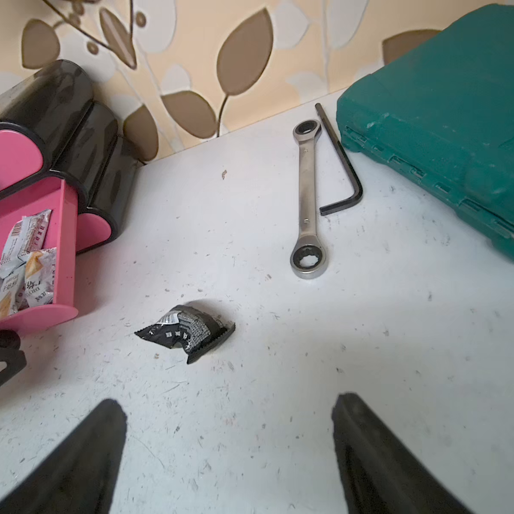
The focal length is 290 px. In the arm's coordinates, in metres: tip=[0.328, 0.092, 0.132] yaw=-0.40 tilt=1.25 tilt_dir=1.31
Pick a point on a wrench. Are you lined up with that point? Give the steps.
Wrench: pixel (309, 250)
Going straight down, the gripper lands at: (306, 477)
Offset right in the picture ≈ 0.036 m
Offset up in the picture ≈ 0.161 m
Picture right, in the arm's axes = (cos(yaw), sin(yaw)) = (cos(-0.40), sin(-0.40)) = (0.921, -0.389)
Picture up, in the arm's axes = (-sin(yaw), cos(yaw)) = (0.389, 0.921)
Move = offset right × picture right + offset up × picture up = 0.036 × (0.921, -0.389) + 0.161 × (0.389, 0.921) = (0.096, 0.134) m
Goal = tip + move = (0.328, 0.092) + (0.096, 0.134) = (0.424, 0.226) m
Distance to move = √(0.096² + 0.134²) = 0.165 m
Lined up (within 0.02 m)? 0.165 ≥ 0.02, so no
